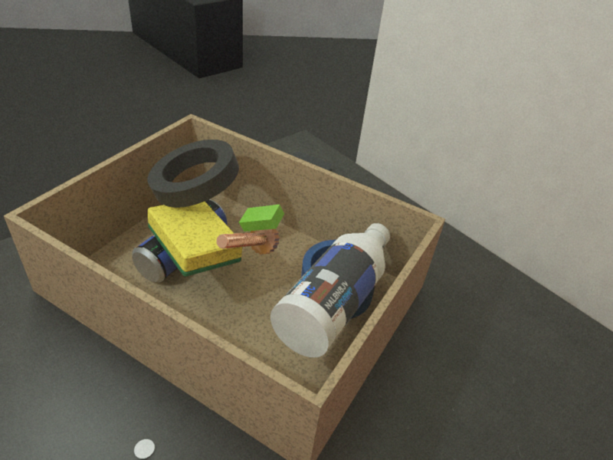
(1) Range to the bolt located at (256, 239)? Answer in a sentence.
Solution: That's 59.2 centimetres.
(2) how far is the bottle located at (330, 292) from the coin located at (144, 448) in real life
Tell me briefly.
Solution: ~23.5 centimetres
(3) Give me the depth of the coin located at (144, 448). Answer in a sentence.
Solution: The coin located at (144, 448) sits about 48.7 centimetres away.
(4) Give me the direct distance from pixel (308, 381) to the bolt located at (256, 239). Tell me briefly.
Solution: 17.1 centimetres
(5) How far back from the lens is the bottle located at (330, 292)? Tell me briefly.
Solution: Roughly 50.3 centimetres.
